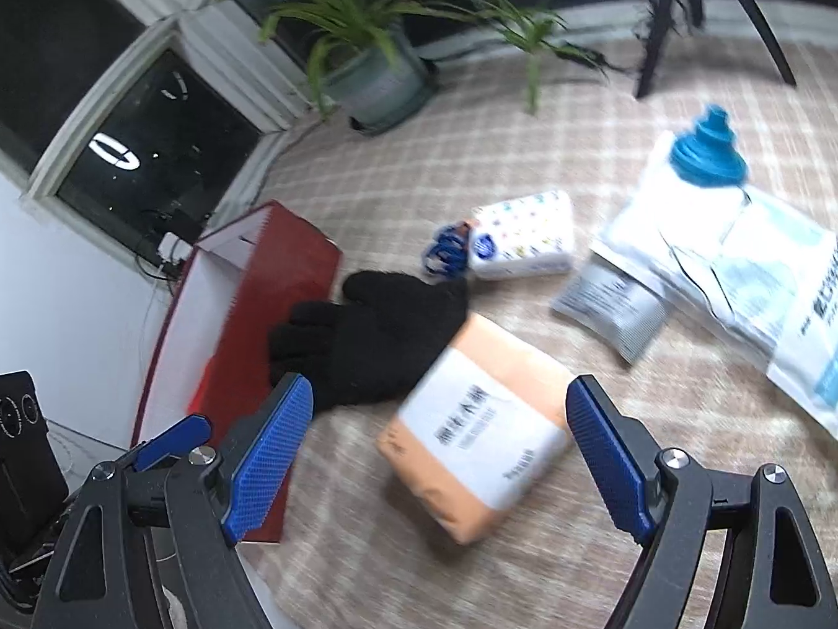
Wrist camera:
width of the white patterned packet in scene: 74 millimeters
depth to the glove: 305 millimeters
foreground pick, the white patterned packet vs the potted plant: the white patterned packet
